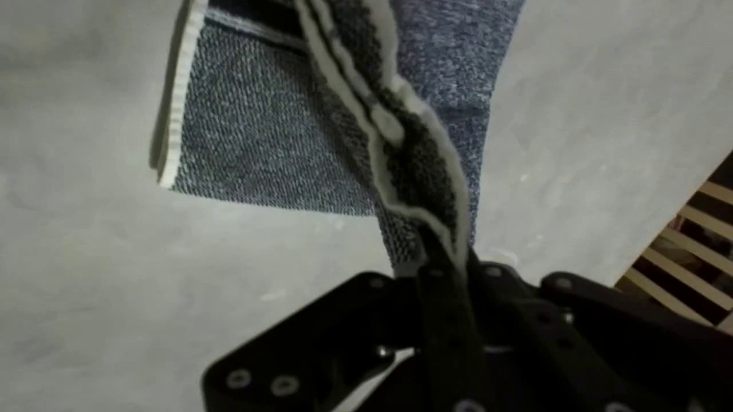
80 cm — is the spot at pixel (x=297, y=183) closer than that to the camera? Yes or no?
yes
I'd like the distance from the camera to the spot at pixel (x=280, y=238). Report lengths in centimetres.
roughly 34.4 cm
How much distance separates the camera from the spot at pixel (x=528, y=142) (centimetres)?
roughly 41.0 cm
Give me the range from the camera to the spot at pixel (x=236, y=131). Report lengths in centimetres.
roughly 27.7 cm
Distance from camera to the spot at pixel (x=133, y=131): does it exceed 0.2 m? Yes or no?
yes
